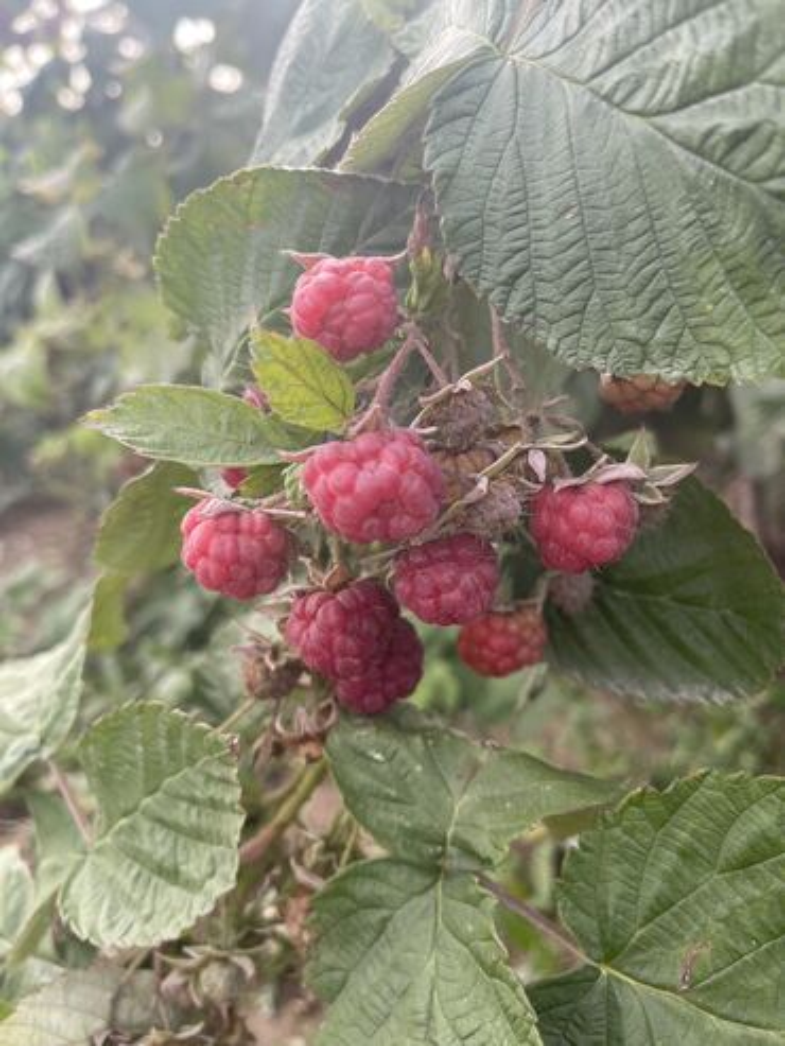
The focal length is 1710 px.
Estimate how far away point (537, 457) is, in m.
0.25
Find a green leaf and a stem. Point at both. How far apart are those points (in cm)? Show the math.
Green leaf: pixel (448, 790), depth: about 28.8 cm
Stem: pixel (533, 919), depth: about 28.5 cm
Offset in the image plane: about 2.5 cm
Depth offset = 28.8 - 28.5 = 0.3 cm
Total distance = sqrt(offset in the image plane^2 + depth offset^2) = sqrt(2.5^2 + 0.3^2) = 2.5 cm
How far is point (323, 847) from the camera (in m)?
0.31
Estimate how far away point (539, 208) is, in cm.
25.4
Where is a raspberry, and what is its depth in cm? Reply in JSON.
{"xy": [374, 486], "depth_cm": 22.8}
